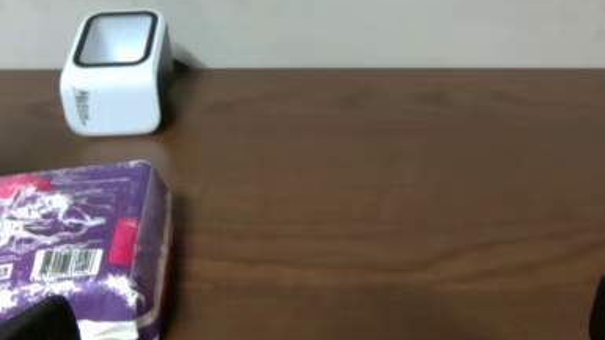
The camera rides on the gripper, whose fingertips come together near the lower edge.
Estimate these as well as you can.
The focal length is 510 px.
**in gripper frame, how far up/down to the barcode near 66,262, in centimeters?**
Down by 8.8 centimetres

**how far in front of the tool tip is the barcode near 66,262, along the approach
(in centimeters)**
13.7 centimetres

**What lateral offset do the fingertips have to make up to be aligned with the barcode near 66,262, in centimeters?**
Left by 13.0 centimetres

